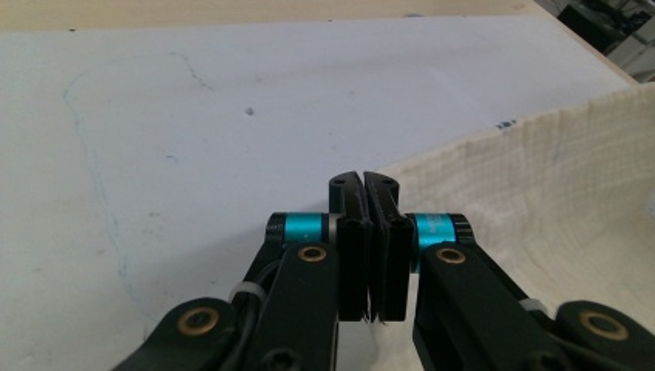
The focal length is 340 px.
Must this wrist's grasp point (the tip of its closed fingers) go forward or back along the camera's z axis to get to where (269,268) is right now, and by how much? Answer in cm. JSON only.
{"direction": "back", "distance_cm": 3.7}

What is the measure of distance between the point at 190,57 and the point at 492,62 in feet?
1.008

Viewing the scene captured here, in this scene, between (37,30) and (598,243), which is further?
(598,243)

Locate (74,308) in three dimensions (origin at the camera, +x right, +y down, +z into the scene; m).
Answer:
(-0.099, 0.048, 0.130)

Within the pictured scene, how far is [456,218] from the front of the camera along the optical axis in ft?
0.281

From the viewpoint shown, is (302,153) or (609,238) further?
(609,238)

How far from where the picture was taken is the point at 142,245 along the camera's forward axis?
0.495 feet

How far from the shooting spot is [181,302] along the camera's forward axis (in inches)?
5.59

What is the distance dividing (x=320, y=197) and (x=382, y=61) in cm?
16.5

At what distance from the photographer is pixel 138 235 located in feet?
0.500

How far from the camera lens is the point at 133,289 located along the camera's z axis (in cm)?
14.0

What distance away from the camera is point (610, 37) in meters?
1.609

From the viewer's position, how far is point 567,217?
0.777 feet

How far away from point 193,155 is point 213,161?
0.44 inches

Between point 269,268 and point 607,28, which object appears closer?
point 269,268

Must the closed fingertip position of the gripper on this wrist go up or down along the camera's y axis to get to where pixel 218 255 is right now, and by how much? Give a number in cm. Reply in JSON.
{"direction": "down", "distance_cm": 2.6}

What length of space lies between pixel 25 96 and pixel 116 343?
0.463 feet

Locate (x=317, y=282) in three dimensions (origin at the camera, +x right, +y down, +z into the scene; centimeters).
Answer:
(-0.2, 1.8, 6.3)

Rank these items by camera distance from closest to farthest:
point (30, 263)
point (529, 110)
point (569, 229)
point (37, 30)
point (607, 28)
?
point (30, 263) → point (37, 30) → point (569, 229) → point (529, 110) → point (607, 28)

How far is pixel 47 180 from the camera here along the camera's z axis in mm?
154

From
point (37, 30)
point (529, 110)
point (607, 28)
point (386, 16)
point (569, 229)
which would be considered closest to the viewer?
point (37, 30)

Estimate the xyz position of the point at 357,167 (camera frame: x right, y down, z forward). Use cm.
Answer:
(1.9, -1.1, 21.6)

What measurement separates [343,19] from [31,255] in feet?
0.966

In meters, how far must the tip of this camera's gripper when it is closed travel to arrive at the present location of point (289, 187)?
0.085

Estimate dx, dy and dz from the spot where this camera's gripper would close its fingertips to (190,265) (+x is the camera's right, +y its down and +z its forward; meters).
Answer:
(-0.072, 0.029, 0.039)

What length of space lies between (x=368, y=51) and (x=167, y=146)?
0.195m

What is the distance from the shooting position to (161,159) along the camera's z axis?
177 millimetres
